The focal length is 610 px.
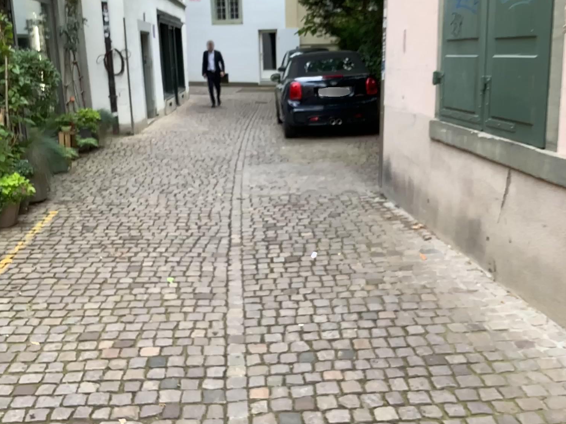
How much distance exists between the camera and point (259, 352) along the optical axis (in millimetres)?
3000

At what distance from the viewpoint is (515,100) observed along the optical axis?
3.42m

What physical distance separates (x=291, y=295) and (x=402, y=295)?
65cm

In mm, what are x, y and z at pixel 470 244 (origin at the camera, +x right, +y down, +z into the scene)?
(1249, 218, 4117)

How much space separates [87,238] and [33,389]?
2262 mm

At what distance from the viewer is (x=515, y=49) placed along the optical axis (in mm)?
3376

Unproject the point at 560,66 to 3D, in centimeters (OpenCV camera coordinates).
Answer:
(135, -71, 298)

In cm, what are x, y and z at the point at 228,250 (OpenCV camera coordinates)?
(-40, 28, 453)

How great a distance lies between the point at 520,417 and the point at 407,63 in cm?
322

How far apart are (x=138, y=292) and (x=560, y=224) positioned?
2400 millimetres

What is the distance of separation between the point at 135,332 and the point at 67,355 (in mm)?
371

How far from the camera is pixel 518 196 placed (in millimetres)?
3454

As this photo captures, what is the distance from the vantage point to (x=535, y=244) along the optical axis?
3.30 m

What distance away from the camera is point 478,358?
2873 mm

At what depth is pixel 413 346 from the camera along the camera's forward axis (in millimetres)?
3009

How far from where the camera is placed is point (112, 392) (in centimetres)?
266

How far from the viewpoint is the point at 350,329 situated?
3212 millimetres
